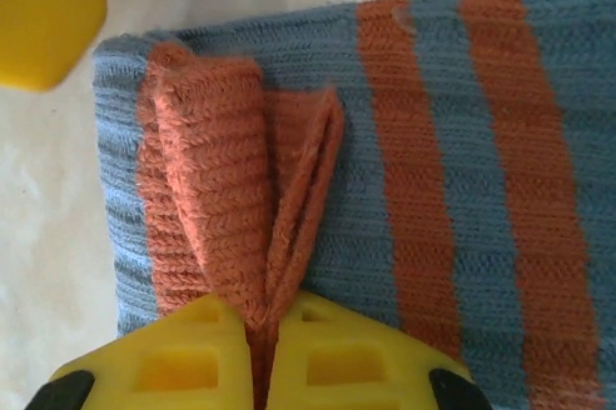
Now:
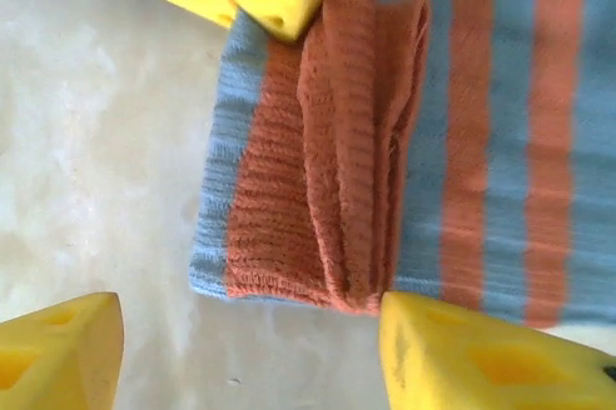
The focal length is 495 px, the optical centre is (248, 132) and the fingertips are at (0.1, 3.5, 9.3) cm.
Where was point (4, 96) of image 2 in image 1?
out of view
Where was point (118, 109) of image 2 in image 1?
[48, 239]
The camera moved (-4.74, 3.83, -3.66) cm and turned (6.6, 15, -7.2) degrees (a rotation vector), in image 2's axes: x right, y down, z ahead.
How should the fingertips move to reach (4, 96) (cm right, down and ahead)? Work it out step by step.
In image 1: out of view, so can't triangulate
Depth ≈ 14.2 cm
Right of the camera = (x - centre x) · depth / focal length = (4 - 248) · 14.2 / 495 = -7.0 cm
Down from the camera = (y - centre y) · depth / focal length = (96 - 132) · 14.2 / 495 = -1.0 cm
Offset = (right, down, depth) - fingertips = (-7.0, -1.0, 14.2) - (0.1, 3.5, 9.3) = (-7.1, -4.5, 4.9) cm
If I closed now, would that point be between the fingertips? no
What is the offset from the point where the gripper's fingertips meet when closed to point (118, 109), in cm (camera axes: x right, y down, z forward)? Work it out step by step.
In image 1: (48, 239)
Lens distortion: small
Without the rotation = (48, 239) rotated by (-6.6, -15, 7.2) degrees = (-155, 283)
Disparity in x = -155 - 118 = -273 px
Pixels from centre = -155 - 248 = -403 px
Depth = (focal length · move right - pixels from centre · move ahead) / disparity = (495 · (-4.74) - (-403) · (-3.66)) / (-273) = (-2346.3 - 1474.98) / (-273) = -3821.28 / (-273) = 14.0 cm
Right of the camera = (x - centre x) · depth / focal length = (118 - 248) · 14.0 / 495 = -3.7 cm
Down from the camera = (y - centre y) · depth / focal length = (109 - 132) · 14.0 / 495 = -0.7 cm
Offset = (right, down, depth) - fingertips = (-3.7, -0.7, 14.0) - (0.1, 3.5, 9.3) = (-3.8, -4.2, 4.7) cm
If I closed now, would that point be between the fingertips? no
